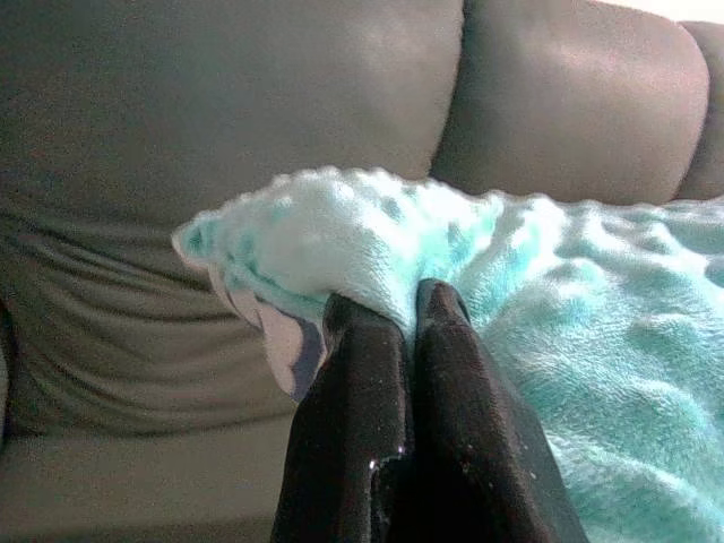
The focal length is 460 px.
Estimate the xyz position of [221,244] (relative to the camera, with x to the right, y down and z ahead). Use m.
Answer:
(-0.047, -0.009, 0.148)

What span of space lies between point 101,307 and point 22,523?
0.218 meters

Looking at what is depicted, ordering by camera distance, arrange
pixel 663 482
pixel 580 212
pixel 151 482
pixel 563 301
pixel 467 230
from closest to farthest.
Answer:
pixel 663 482 < pixel 563 301 < pixel 467 230 < pixel 580 212 < pixel 151 482

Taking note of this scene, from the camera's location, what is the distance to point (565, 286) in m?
0.116

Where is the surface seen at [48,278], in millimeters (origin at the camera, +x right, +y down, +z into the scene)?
(-370, 8, 528)

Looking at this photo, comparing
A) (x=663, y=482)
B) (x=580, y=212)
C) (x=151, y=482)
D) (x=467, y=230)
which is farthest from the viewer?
(x=151, y=482)

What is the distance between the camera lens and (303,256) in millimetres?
108

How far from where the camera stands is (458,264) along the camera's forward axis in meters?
0.127

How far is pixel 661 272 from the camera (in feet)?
0.386

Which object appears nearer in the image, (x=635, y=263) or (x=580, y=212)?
(x=635, y=263)

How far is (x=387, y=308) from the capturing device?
8.1 cm

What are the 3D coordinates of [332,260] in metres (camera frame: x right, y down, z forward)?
(-0.007, -0.002, 0.097)

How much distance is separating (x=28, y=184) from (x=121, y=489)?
13.62 inches

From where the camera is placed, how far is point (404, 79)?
0.593 meters

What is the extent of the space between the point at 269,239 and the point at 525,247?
0.073 metres

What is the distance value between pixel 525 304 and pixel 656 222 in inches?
2.69

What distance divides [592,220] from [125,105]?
0.490 m

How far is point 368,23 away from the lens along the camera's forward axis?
57.1 cm

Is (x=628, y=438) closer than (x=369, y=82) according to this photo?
Yes

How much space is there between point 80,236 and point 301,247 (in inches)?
20.08

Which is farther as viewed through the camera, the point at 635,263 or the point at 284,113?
the point at 284,113

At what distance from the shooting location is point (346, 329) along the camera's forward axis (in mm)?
76

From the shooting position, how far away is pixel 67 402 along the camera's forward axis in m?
0.532
